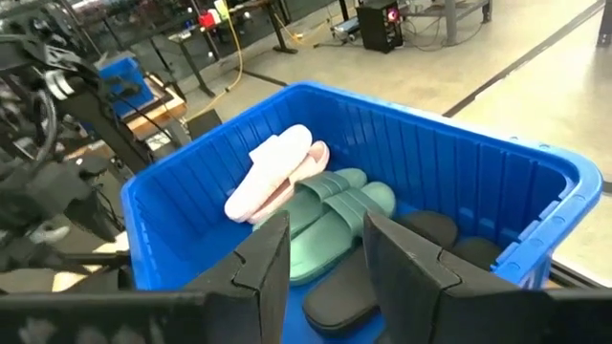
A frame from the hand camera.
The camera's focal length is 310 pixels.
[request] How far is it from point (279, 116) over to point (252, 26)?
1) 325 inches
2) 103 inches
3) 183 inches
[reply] 3) 183 inches
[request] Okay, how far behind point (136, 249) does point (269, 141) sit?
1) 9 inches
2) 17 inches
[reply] 1) 9 inches
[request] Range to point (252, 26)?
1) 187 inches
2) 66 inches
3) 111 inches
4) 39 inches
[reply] 1) 187 inches
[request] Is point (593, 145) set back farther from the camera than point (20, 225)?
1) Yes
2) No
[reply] 1) Yes
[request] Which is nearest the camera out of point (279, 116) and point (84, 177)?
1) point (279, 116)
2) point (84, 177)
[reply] 2) point (84, 177)
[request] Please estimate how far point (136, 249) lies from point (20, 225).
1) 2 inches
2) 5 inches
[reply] 2) 5 inches
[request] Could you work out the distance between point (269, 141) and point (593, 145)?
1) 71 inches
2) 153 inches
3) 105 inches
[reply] 1) 71 inches
